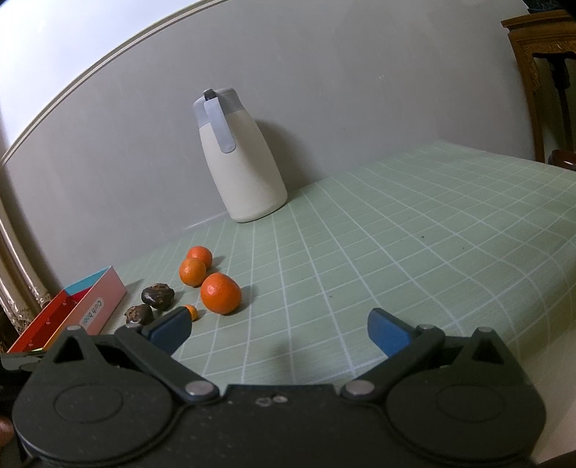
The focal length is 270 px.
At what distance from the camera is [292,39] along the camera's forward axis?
1.781ft

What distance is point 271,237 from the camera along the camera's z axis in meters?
0.434

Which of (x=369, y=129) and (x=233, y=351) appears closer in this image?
(x=233, y=351)

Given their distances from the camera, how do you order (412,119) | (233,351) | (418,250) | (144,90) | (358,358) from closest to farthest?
(358,358) < (233,351) < (418,250) < (144,90) < (412,119)

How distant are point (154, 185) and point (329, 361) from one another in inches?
25.38

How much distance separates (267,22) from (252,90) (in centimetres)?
19.4

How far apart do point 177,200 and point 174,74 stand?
330 mm

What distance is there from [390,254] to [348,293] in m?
0.066

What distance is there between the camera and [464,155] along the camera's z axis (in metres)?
0.459

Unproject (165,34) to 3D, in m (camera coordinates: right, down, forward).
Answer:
(-0.309, -0.520, 0.510)

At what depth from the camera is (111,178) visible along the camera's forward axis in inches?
24.70

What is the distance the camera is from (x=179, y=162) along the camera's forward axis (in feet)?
2.070

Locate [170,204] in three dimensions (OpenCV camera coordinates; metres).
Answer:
(-0.308, -0.081, 0.665)

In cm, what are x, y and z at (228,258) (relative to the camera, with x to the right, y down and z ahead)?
(-9.5, 3.8, 42.4)

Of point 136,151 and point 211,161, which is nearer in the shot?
point 211,161

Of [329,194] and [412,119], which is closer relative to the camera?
[329,194]

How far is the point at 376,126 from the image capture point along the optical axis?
626 millimetres

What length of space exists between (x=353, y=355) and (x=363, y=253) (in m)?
0.143

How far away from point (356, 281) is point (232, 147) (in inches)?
12.64

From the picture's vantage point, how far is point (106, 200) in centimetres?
64.5

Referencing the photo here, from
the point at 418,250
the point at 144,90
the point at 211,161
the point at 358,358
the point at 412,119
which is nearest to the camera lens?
the point at 358,358

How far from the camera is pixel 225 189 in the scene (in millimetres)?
533

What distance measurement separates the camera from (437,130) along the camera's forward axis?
0.633 m
